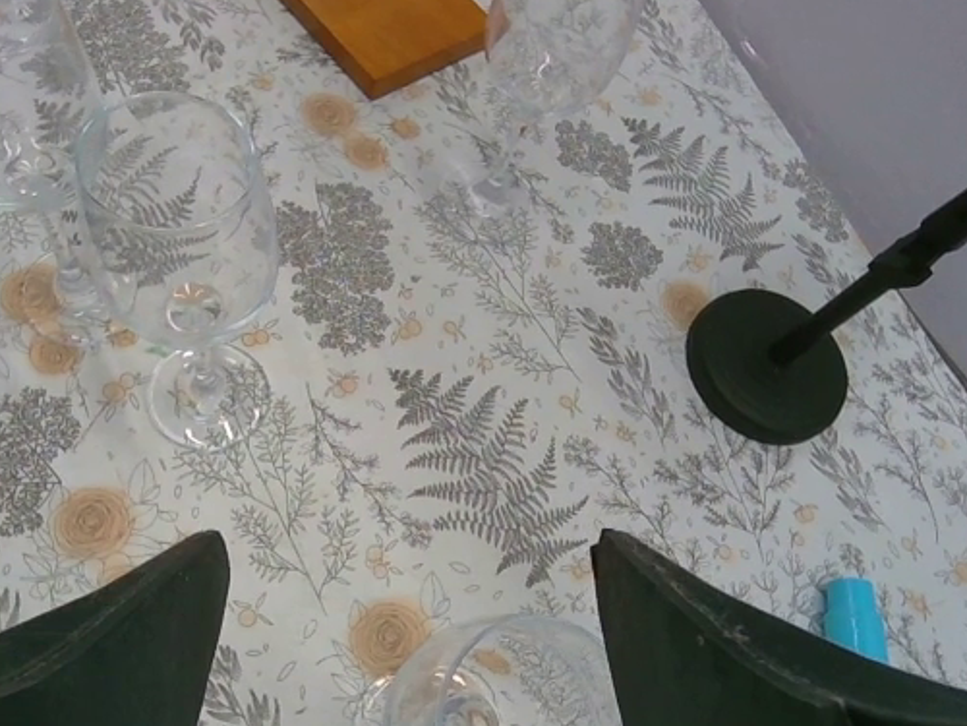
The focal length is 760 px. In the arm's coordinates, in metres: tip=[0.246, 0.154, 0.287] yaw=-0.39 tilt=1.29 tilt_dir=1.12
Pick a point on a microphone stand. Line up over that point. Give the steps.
Microphone stand: at (766, 361)
Spot straight below the gripper: (312, 696)
Offset right in the image ≈ 0.289 m
Offset up in the image ≈ 0.219 m
Image right, in the arm's axes = (cos(yaw), sin(yaw)) = (cos(-0.39), sin(-0.39)) = (0.925, -0.380)
Image up, in the arm's axes = (-sin(yaw), cos(yaw)) = (0.380, 0.925)
Move = offset right × image right + offset up × image up = 0.289 × (0.925, -0.380) + 0.219 × (0.380, 0.925) = (0.351, 0.093) m
Target = tip + move = (0.246, 0.154) + (0.351, 0.093) = (0.597, 0.247) m
Distance to move = √(0.351² + 0.093²) = 0.363 m
Lined up already (within 0.02 m)? 0.363 ≥ 0.02, so no
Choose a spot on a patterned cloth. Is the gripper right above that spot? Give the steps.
Patterned cloth: at (486, 405)
Spot straight below the gripper: (312, 696)
Offset right in the image ≈ 0.097 m
Offset up in the image ≈ 0.176 m
Image right, in the arm's axes = (cos(yaw), sin(yaw)) = (cos(-0.39), sin(-0.39)) = (0.925, -0.380)
Image up, in the arm's axes = (-sin(yaw), cos(yaw)) = (0.380, 0.925)
Move = offset right × image right + offset up × image up = 0.097 × (0.925, -0.380) + 0.176 × (0.380, 0.925) = (0.157, 0.126) m
Target = tip + move = (0.246, 0.154) + (0.157, 0.126) = (0.403, 0.280) m
Distance to move = √(0.157² + 0.126²) = 0.201 m
Lined up (within 0.02 m)? 0.201 ≥ 0.02, so no
